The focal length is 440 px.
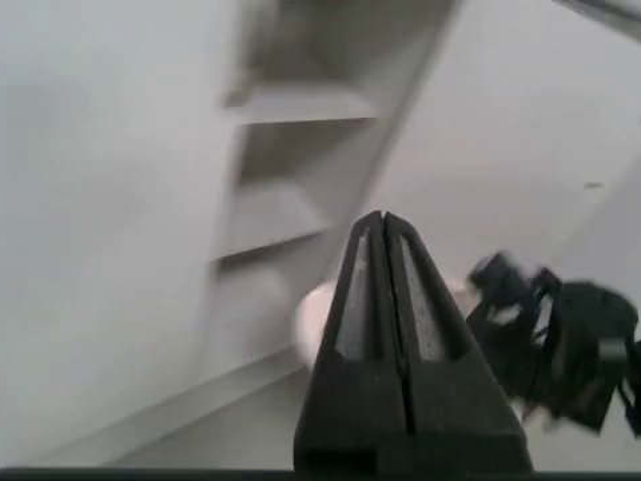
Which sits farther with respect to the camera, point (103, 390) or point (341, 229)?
point (341, 229)

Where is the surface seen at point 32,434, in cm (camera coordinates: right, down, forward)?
(-31.4, 21.3, 48.3)

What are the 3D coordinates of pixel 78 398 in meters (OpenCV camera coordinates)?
(-0.274, 0.179, 0.499)

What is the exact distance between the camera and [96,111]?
346 millimetres

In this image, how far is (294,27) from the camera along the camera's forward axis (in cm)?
66.1

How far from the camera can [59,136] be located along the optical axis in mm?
337

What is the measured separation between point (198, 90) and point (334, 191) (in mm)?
319

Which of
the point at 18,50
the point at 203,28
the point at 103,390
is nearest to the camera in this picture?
the point at 18,50

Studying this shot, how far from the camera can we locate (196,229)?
48.3 cm

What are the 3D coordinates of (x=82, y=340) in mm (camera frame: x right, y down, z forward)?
(-245, 103, 456)

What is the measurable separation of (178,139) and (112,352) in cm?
25.7

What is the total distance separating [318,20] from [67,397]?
57.7 centimetres

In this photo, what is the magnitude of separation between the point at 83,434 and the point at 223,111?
43.1 cm

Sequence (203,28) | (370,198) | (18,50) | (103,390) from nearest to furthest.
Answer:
(18,50) → (203,28) → (103,390) → (370,198)

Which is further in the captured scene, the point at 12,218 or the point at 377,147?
the point at 377,147

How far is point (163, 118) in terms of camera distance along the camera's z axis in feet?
1.268

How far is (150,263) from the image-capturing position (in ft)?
1.523

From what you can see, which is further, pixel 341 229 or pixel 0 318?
pixel 341 229

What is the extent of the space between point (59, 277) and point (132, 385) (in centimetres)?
21.4

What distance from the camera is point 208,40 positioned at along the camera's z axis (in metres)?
0.378

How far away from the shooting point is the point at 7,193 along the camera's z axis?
1.097ft

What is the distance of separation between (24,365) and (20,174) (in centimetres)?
20.3

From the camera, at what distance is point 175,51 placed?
363mm
